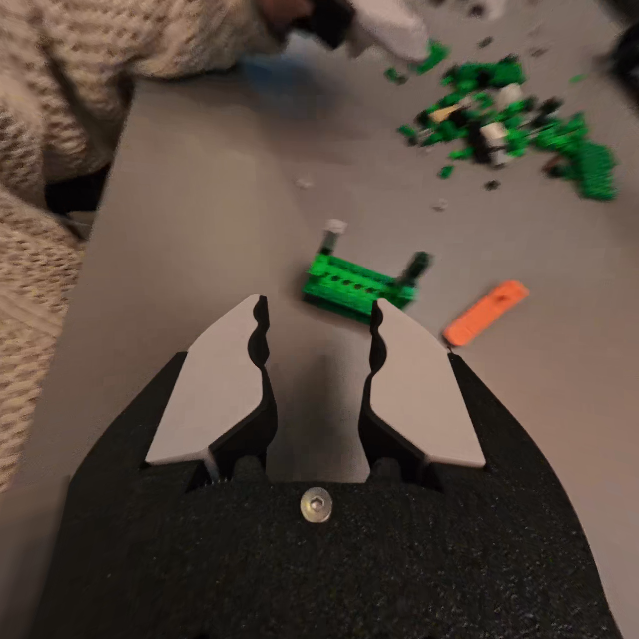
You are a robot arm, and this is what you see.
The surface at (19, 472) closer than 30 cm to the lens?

Yes

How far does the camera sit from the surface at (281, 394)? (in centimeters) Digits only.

16

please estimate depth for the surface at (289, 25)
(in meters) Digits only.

0.23

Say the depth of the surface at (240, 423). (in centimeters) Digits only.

7

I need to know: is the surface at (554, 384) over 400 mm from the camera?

No

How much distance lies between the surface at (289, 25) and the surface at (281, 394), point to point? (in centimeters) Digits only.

31

